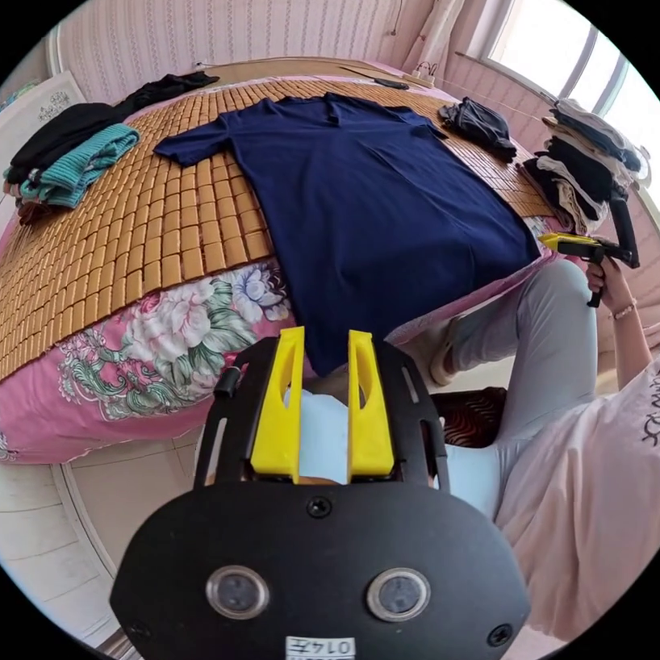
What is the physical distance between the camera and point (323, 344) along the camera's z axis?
22.4 cm

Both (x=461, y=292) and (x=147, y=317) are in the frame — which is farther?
(x=461, y=292)

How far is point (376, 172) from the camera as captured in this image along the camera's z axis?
0.30m

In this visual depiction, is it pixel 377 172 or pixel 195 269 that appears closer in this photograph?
pixel 195 269

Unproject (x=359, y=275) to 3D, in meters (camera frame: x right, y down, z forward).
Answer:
(0.031, -0.056, 0.230)

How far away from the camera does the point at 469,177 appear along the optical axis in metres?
0.35

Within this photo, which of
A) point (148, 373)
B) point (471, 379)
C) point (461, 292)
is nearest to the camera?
point (148, 373)

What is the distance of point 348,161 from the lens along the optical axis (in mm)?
298

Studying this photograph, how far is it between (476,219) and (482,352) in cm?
43.3

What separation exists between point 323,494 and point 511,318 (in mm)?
589

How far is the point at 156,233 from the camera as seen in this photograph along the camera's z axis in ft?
0.71

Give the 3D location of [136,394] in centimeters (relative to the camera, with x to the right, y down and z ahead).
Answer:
(-20.0, 6.7, 17.8)

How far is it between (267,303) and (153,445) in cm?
74.7

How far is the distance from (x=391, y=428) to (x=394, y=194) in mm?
316

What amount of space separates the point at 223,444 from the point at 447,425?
1.672 feet

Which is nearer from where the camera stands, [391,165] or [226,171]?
[226,171]

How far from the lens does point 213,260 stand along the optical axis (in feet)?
0.70

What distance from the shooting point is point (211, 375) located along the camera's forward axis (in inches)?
7.71

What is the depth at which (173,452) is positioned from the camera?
565 millimetres

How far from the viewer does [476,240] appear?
0.900 feet

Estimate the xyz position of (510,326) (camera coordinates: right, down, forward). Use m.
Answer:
(0.439, -0.009, 0.450)

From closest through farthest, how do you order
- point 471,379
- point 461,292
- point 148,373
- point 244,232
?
point 148,373, point 244,232, point 461,292, point 471,379
